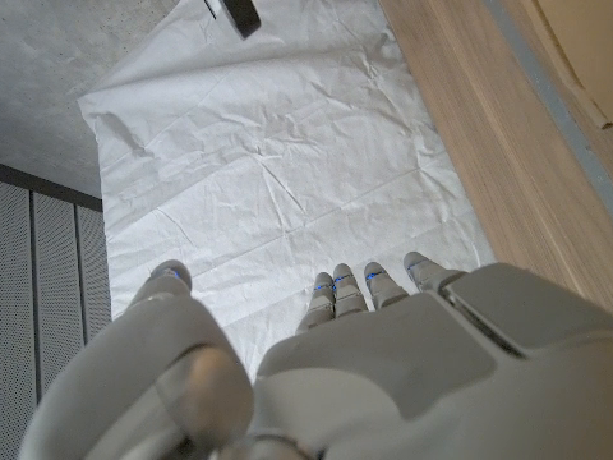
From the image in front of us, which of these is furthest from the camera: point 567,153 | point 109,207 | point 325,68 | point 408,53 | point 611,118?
point 109,207

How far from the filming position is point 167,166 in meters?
0.742

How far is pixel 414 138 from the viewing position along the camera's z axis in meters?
0.573

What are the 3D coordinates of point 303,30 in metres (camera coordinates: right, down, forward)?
(-0.008, -0.440, 0.703)

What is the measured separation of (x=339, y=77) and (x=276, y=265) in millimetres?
396

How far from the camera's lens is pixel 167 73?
2.602ft

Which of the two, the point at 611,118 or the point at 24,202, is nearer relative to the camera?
the point at 611,118

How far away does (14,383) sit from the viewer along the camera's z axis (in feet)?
3.172

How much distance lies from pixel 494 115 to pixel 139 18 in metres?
1.031

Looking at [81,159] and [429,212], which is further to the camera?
[81,159]

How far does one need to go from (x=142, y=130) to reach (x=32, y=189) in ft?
2.969

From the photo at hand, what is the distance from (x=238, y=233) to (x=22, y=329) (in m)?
1.071

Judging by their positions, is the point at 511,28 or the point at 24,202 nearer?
the point at 511,28

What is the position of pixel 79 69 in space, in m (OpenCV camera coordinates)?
(-0.762, -0.492, 0.963)

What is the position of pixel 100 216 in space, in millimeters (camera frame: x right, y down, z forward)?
(-1137, -65, 1545)

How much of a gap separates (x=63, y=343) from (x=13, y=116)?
2.708 ft

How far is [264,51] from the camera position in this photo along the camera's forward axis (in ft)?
2.323

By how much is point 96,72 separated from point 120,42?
14.2 centimetres

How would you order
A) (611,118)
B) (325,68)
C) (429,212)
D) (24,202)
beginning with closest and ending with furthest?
(611,118)
(429,212)
(325,68)
(24,202)

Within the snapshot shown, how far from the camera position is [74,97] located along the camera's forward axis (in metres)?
1.038

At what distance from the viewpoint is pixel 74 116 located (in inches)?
43.23

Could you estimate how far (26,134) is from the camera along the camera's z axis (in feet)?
3.615

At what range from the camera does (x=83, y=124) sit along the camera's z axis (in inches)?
44.86
